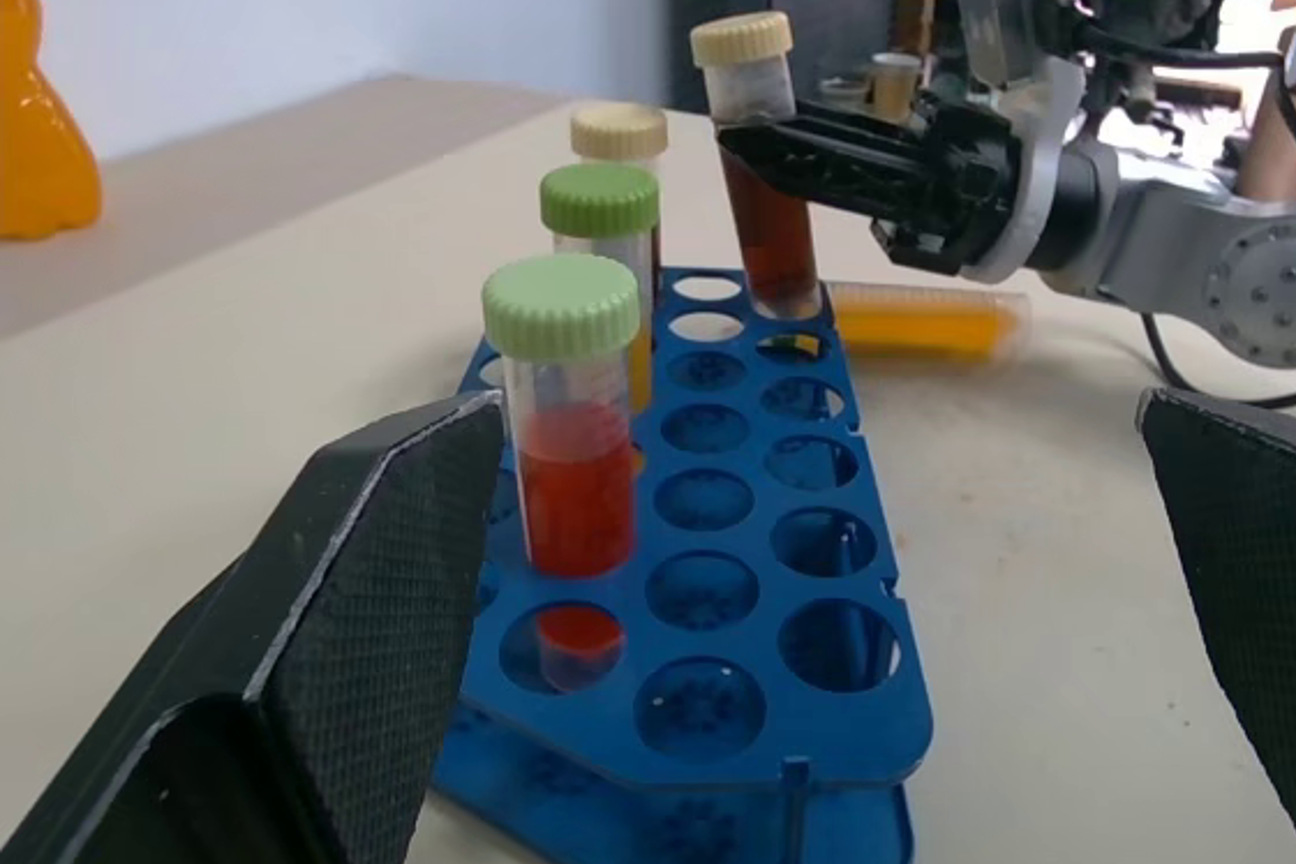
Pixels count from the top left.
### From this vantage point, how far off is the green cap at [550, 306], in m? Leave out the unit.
0.191

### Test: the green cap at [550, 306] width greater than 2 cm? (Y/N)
Y.

